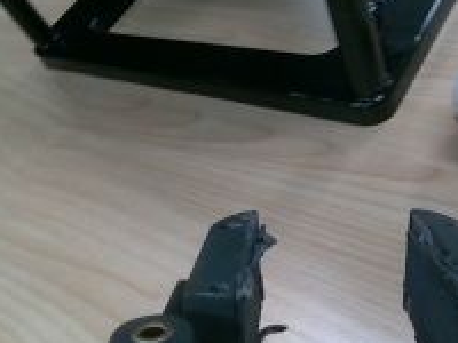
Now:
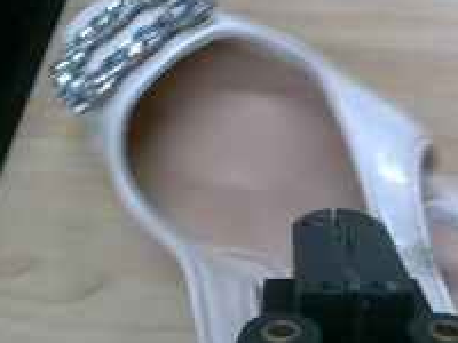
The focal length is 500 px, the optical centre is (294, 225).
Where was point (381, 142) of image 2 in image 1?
out of view
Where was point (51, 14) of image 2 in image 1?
out of view
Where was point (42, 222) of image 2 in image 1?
[447, 142]
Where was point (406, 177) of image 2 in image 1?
out of view
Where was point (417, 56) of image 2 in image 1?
out of view
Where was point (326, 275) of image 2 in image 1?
on the gripper
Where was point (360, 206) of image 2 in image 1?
out of view
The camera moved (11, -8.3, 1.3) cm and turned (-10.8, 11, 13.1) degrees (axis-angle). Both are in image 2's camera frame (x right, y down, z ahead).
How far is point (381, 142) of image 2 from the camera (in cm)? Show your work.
Same point in image 1: out of view, so can't triangulate
Estimated depth ≈ 15.3 cm
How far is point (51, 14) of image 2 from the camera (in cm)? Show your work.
Same point in image 1: out of view, so can't triangulate
Estimated depth ≈ 22.2 cm
